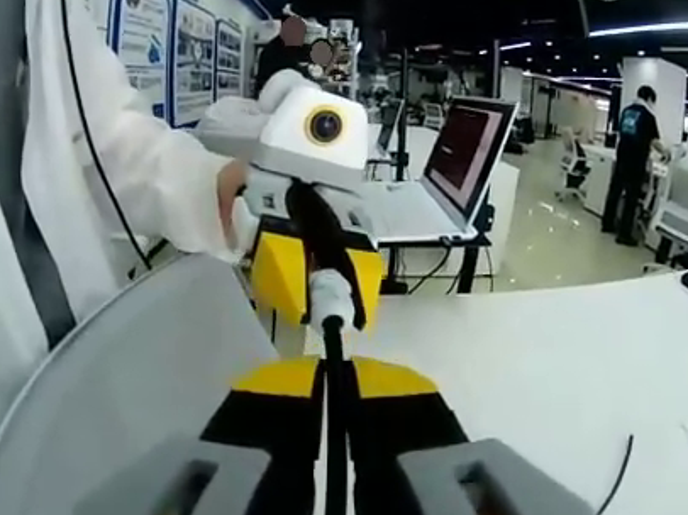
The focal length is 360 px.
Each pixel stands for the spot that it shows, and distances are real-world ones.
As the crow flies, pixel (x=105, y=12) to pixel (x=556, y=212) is one hundred seventy-one inches.
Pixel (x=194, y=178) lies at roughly twelve inches from the camera.
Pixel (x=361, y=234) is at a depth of eight inches.
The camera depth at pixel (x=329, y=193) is nine inches.
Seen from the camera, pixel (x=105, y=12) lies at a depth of forty-nine inches.
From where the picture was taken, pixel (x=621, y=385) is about seventeen inches away.
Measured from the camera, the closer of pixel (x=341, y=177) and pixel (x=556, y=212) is pixel (x=341, y=177).
